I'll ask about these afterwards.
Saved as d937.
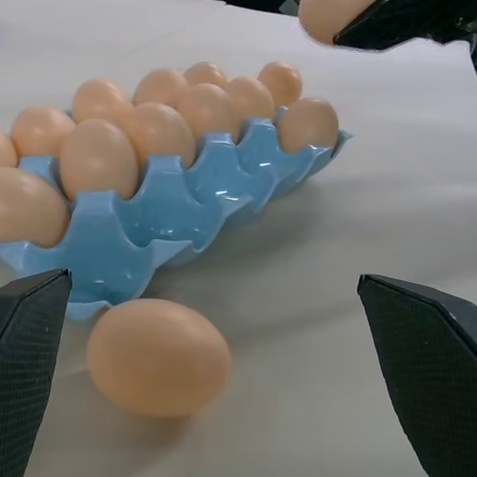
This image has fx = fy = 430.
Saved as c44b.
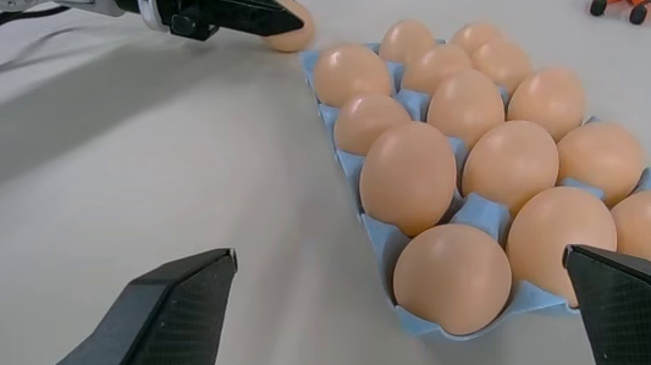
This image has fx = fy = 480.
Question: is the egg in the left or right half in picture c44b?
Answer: Right

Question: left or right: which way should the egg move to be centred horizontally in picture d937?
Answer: Right

